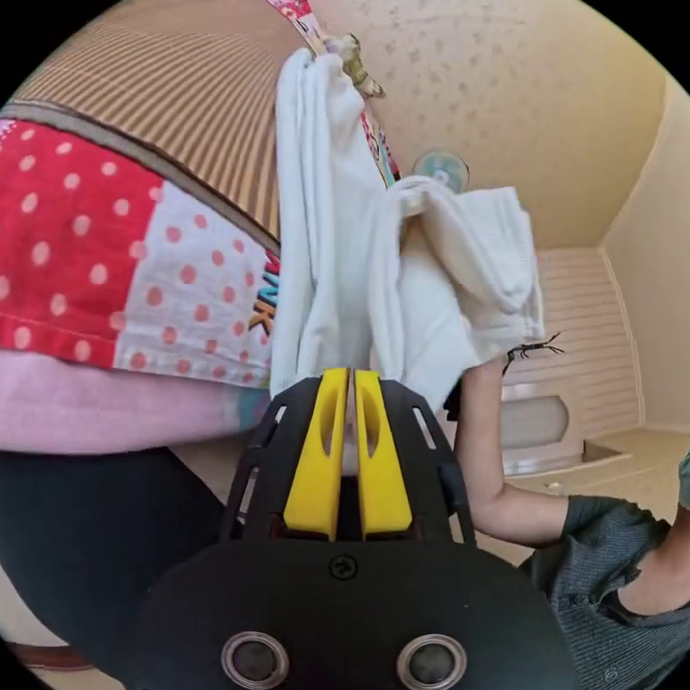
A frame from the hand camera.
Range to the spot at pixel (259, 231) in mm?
Close to 192 mm.
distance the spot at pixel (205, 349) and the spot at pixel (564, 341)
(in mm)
About 3414 mm.
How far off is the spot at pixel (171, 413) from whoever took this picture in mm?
Roughly 140 mm.
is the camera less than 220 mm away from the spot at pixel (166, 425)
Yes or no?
yes
